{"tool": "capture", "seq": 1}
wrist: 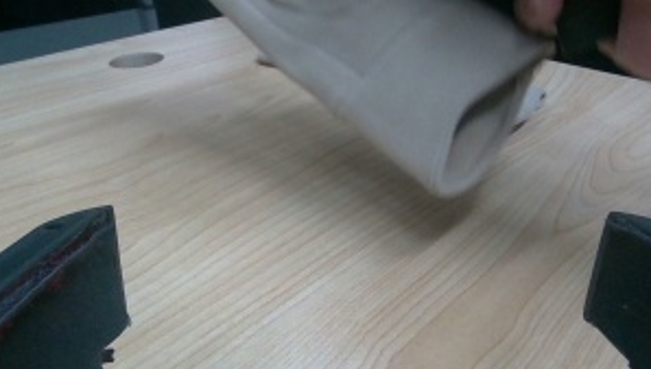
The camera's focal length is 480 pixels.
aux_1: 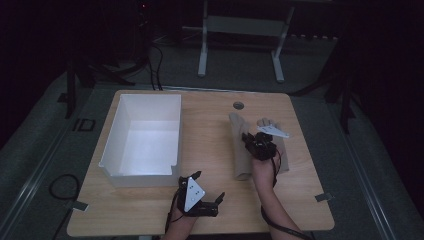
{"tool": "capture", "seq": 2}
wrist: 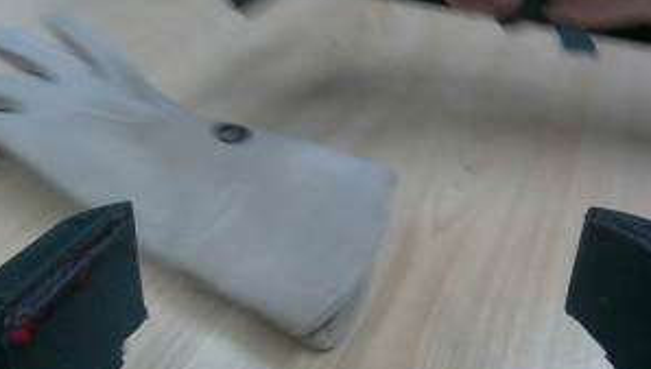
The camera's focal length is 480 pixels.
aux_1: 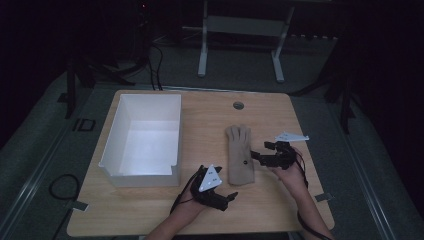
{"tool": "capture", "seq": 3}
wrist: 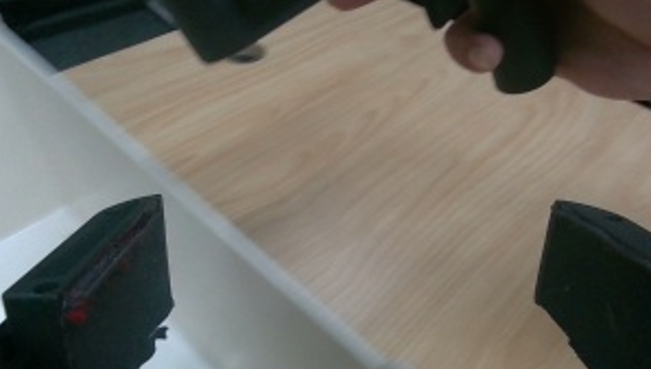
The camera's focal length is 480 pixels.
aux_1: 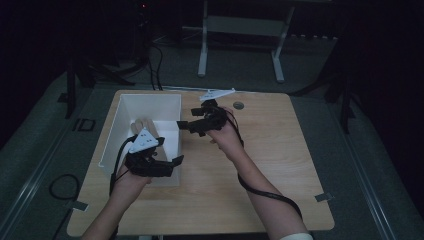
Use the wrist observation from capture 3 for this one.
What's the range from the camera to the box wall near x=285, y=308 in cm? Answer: 16.0 cm
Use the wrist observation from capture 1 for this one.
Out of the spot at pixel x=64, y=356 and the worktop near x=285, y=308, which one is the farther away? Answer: the worktop near x=285, y=308
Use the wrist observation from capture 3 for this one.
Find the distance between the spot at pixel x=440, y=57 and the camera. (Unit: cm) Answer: 54.5 cm
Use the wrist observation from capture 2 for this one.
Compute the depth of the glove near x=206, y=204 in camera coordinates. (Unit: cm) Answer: 17.9 cm
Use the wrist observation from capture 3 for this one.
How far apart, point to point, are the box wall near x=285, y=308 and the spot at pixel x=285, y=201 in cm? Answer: 20.9 cm
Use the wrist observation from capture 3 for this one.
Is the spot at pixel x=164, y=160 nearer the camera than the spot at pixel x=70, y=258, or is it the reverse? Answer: the spot at pixel x=70, y=258
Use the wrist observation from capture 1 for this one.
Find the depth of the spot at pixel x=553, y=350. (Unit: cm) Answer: 16.1 cm
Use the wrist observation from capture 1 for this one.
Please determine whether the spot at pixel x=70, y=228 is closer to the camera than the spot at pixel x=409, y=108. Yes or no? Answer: yes
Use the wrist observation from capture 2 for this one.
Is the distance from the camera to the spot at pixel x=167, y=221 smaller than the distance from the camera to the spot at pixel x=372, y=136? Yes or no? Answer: yes
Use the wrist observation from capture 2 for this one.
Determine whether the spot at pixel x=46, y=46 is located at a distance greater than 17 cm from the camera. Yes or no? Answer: yes
